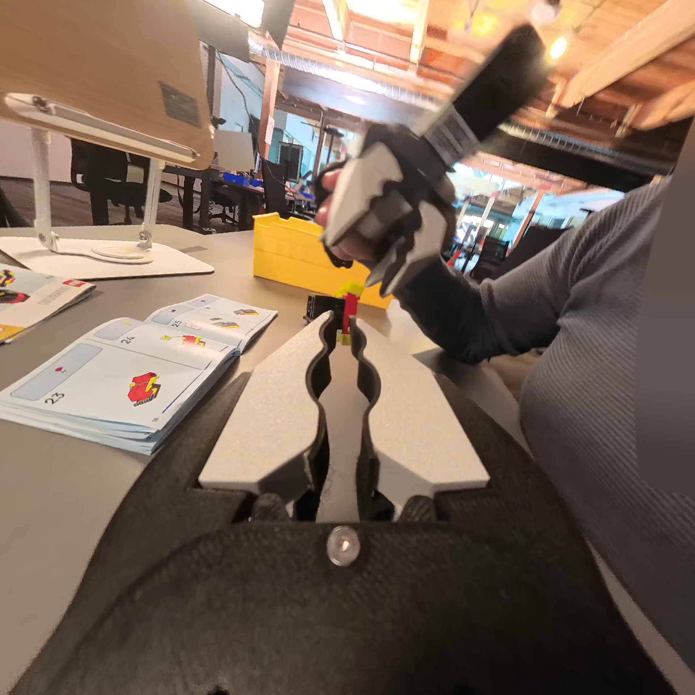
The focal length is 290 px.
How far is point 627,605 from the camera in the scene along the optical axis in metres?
0.173

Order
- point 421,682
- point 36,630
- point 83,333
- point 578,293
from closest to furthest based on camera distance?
point 421,682 → point 36,630 → point 83,333 → point 578,293

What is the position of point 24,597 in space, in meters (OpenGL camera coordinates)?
(-0.121, -0.094, -0.110)

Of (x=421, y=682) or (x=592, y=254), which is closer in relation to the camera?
(x=421, y=682)

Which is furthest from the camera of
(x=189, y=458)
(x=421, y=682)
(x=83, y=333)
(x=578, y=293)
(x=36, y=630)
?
(x=578, y=293)

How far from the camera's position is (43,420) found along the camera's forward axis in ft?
0.570

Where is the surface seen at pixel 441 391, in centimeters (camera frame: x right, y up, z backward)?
(2.9, -1.3, -8.9)

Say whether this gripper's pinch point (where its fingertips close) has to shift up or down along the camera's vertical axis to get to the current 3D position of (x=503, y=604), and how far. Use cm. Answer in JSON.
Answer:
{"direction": "down", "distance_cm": 5.4}

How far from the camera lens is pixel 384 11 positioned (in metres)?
4.183

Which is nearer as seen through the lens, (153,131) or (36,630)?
(36,630)

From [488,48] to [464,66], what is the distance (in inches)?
16.73

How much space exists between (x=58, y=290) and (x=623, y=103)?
711.3cm

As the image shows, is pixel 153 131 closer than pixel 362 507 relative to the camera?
No

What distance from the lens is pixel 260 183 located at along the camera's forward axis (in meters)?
3.914

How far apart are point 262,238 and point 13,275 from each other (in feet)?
1.010

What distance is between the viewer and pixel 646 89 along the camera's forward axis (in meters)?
4.048

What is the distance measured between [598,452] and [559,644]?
233mm

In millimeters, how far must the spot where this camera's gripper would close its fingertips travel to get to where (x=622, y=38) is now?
5837

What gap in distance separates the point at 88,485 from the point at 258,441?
14.4 cm

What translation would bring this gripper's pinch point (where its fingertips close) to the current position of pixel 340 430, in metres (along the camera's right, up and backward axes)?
(-0.006, -0.083, -0.087)

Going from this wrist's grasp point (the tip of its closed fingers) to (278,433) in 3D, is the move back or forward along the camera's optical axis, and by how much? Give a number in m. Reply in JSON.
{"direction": "back", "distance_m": 0.077}

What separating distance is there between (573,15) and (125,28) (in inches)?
209.12

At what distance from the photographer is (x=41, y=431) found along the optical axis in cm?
16.9

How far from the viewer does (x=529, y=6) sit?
11.014 feet

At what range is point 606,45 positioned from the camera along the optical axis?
3.629 m

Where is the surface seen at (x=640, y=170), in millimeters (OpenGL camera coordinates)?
(4702, 2841, -4685)

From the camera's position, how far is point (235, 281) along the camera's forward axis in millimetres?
487
